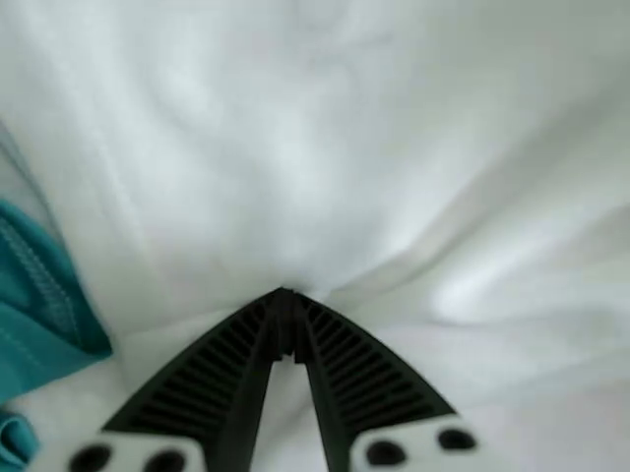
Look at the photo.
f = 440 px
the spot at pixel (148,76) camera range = 104mm
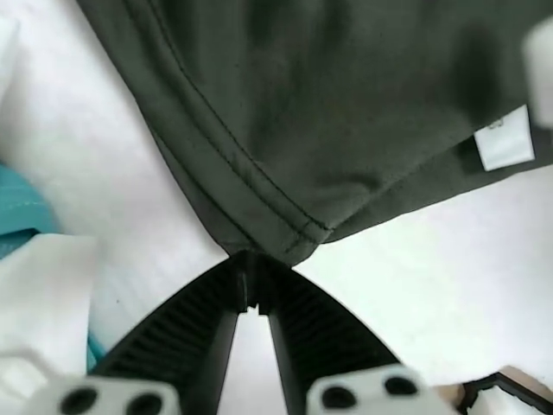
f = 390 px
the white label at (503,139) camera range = 134mm
